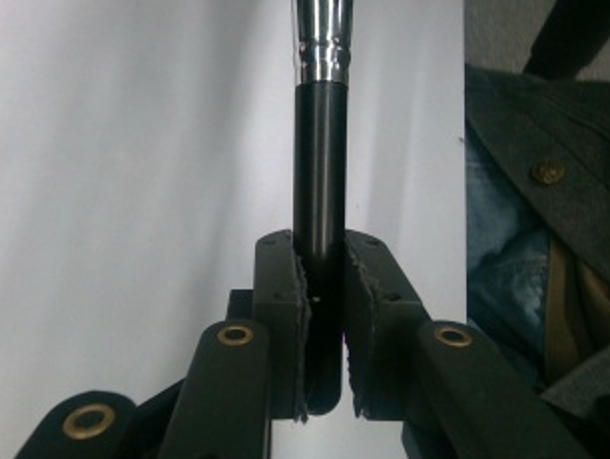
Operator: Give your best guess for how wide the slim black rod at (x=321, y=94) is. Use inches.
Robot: The physical width of the slim black rod at (x=321, y=94) comes out to 0.4 inches.
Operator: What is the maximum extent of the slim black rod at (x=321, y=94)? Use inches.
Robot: In the real world, the longest dimension of the slim black rod at (x=321, y=94) is about 2.7 inches.
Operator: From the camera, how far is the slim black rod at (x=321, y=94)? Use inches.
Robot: Seen from the camera, the slim black rod at (x=321, y=94) lies at a depth of 3.4 inches.
